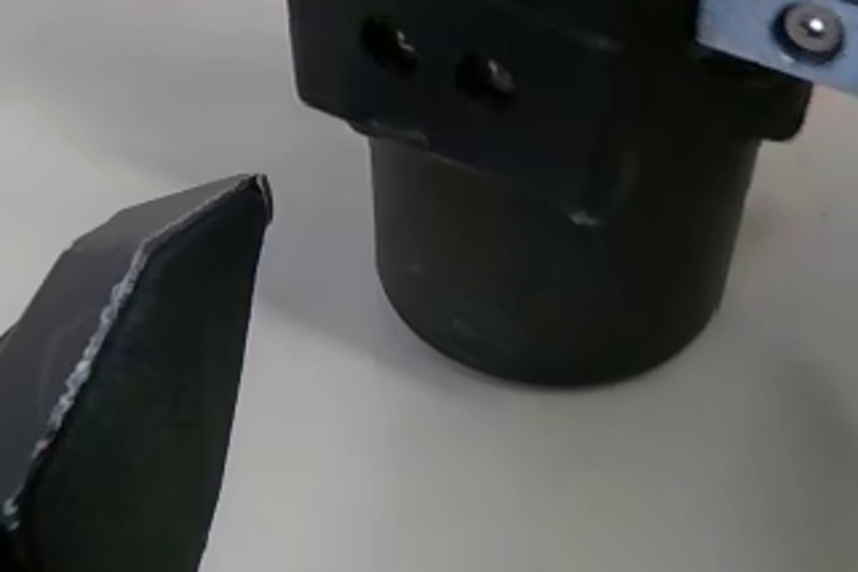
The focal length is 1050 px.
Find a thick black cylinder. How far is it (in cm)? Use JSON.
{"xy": [535, 295], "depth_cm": 11.5}
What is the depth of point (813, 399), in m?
0.132
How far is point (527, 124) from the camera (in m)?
0.091
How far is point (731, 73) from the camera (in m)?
0.097
